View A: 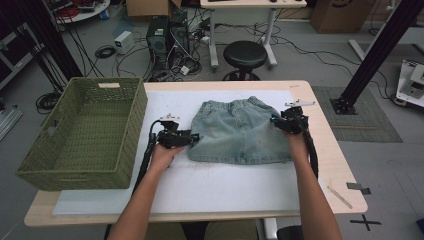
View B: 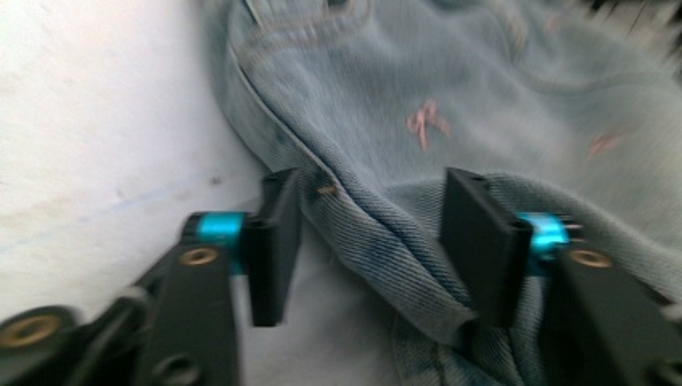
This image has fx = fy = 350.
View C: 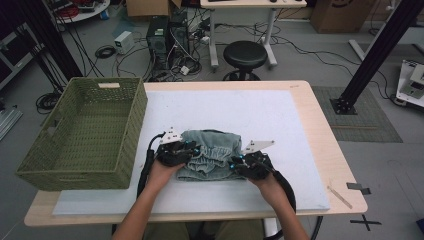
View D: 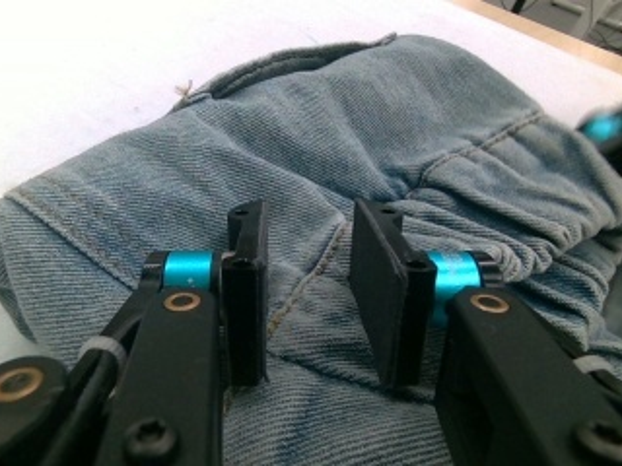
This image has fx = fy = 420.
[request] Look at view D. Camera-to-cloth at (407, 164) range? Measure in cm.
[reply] 16.0 cm
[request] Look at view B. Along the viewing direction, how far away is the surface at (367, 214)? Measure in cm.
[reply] 9.9 cm
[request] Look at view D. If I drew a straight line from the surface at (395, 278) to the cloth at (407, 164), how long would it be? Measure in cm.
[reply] 8.7 cm
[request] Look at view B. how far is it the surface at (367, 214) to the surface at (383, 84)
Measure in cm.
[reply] 9.9 cm
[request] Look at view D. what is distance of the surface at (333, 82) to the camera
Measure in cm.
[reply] 16.3 cm
